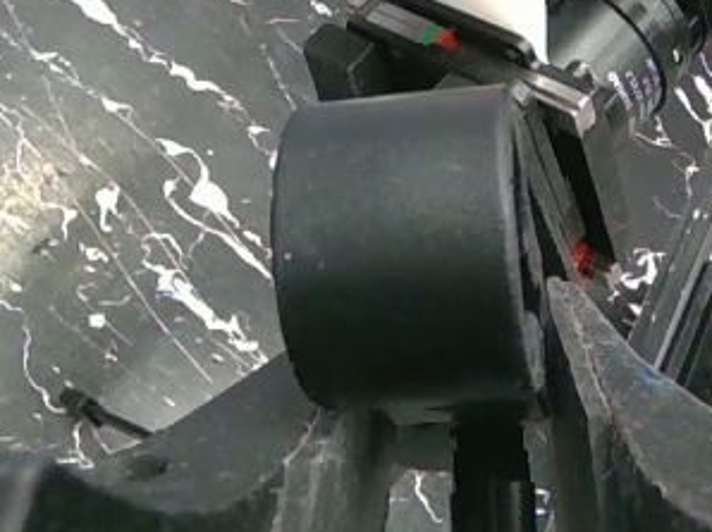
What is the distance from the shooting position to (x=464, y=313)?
0.269ft

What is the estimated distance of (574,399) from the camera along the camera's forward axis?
0.097 m

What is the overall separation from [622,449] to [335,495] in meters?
0.025

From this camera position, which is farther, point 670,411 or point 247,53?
point 247,53

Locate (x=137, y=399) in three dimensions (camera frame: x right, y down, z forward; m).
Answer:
(-0.094, 0.058, 0.433)

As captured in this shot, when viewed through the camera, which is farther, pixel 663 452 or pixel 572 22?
pixel 572 22

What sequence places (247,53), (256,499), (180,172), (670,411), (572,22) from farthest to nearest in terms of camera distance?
1. (247,53)
2. (180,172)
3. (572,22)
4. (670,411)
5. (256,499)

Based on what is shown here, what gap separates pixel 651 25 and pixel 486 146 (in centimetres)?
18.6

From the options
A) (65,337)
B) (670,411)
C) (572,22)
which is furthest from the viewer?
(65,337)

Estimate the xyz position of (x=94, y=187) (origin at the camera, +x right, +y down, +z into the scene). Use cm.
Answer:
(-11.8, -3.7, 44.5)

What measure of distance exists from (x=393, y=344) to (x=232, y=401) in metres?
0.021

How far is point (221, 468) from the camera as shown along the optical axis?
77 millimetres

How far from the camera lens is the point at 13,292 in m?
0.419

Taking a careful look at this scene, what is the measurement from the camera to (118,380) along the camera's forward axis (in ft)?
1.413

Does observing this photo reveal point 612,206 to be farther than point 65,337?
No

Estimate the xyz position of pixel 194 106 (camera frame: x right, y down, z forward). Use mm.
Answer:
(-79, -80, 477)

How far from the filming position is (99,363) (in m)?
0.429

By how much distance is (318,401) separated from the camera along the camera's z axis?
94 millimetres

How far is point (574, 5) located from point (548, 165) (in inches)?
2.26

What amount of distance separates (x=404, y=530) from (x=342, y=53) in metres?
0.306

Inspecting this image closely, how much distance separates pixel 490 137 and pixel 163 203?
1.273ft

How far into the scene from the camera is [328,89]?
0.818 feet

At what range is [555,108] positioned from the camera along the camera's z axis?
0.212 m
